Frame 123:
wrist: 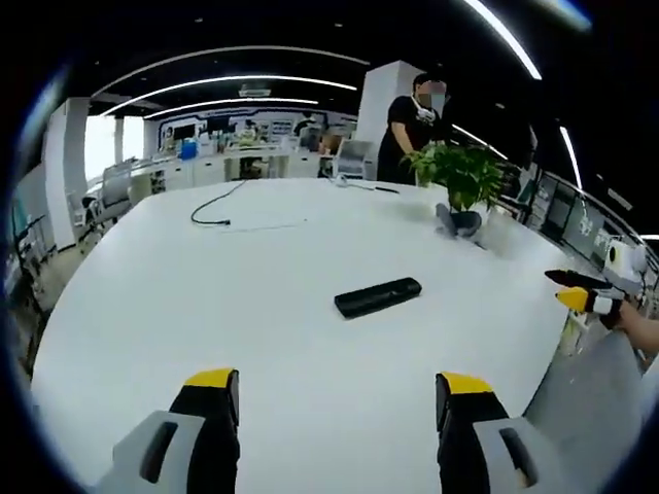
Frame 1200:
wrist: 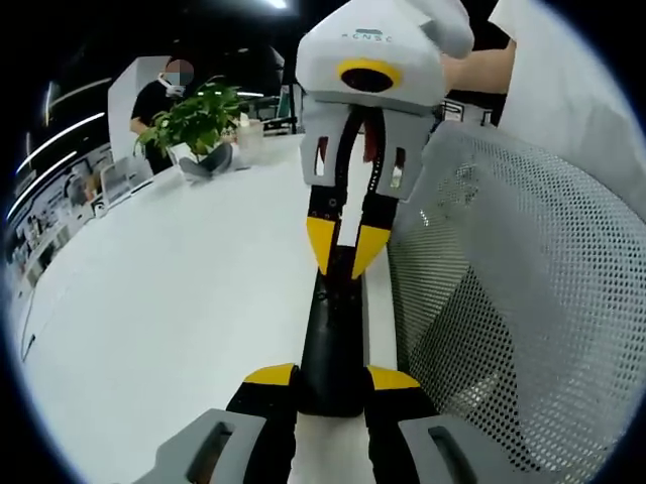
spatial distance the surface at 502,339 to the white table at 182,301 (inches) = 10.4
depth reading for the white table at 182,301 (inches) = 6.6
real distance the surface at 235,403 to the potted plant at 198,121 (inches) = 26.8
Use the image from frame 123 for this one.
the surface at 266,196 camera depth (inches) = 28.8
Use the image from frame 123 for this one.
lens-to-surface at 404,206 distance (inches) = 32.0
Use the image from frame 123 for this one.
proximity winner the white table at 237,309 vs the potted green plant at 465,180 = white table
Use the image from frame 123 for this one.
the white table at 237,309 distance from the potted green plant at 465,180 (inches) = 28.0
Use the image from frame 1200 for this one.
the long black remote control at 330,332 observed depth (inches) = 5.7
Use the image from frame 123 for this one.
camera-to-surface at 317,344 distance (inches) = 9.9
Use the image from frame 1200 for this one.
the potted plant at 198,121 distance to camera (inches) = 16.8
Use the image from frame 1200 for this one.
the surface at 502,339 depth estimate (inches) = 3.7
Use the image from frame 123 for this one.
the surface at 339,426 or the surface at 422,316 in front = surface at 339,426
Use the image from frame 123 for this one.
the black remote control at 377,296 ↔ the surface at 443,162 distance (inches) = 22.6
